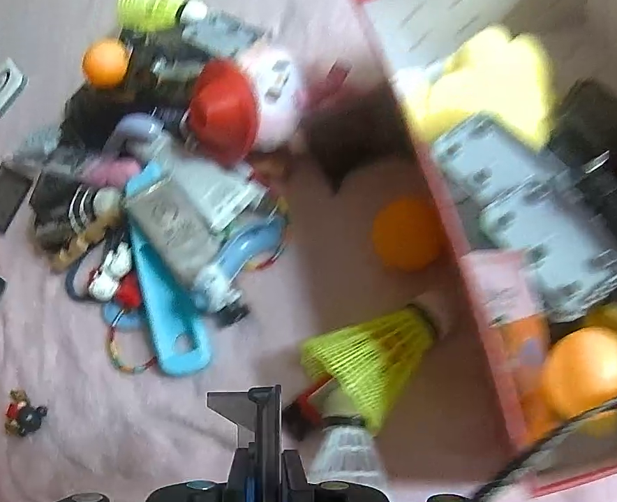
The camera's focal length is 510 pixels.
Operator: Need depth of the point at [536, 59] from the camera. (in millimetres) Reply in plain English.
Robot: The point at [536, 59] sits 284 millimetres from the camera.
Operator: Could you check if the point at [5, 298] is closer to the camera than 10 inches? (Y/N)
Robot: N
